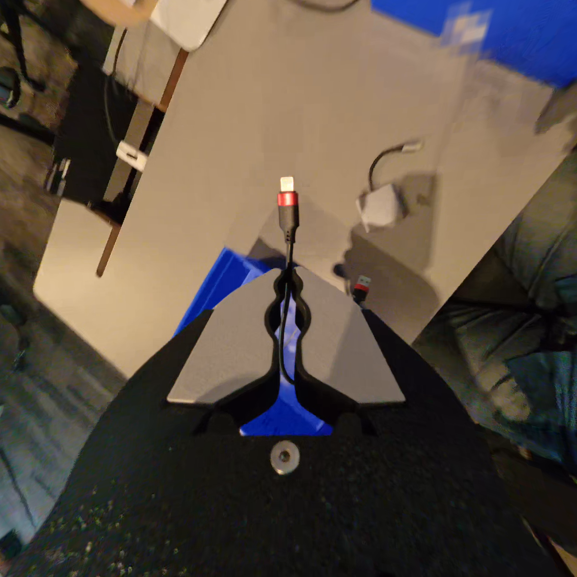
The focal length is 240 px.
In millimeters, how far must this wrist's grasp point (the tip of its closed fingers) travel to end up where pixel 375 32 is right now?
423

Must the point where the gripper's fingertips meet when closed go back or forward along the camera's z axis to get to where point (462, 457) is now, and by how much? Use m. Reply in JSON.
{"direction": "back", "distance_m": 0.091}

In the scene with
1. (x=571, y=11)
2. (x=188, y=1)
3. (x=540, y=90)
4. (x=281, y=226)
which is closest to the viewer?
(x=281, y=226)

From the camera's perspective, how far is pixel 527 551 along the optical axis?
0.134 feet

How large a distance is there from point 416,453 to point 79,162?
2.240 feet

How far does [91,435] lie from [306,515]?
0.166ft

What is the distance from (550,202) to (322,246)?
410 millimetres

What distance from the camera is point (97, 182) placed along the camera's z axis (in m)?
0.52

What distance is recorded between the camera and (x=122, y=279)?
521 millimetres

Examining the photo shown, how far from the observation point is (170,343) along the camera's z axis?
80 millimetres

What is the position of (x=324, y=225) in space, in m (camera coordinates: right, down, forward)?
(0.058, -0.102, 0.392)

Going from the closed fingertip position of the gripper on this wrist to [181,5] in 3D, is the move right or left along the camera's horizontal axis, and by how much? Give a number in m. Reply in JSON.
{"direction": "left", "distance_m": 0.182}

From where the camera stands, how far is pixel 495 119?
0.32m

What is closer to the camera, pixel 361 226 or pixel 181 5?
pixel 361 226

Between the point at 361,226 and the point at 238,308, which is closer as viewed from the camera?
the point at 238,308

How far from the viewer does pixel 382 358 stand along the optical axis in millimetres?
75

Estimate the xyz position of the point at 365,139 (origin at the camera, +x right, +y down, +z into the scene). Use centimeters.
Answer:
(11.5, -22.2, 36.1)

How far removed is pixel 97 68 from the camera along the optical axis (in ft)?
1.41

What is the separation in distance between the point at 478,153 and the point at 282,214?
35.4cm

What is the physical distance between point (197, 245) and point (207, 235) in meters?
0.03

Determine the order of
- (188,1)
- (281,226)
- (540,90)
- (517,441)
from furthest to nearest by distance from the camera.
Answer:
(517,441) > (188,1) > (540,90) > (281,226)

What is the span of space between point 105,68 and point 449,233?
0.70m

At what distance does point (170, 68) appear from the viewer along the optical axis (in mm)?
437

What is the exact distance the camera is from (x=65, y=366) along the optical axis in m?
1.75

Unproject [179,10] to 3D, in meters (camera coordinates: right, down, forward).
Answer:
(-0.187, -0.476, 0.415)

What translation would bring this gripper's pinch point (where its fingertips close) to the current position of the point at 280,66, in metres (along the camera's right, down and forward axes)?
(-0.011, -0.341, 0.240)

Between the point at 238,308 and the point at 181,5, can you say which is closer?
the point at 238,308
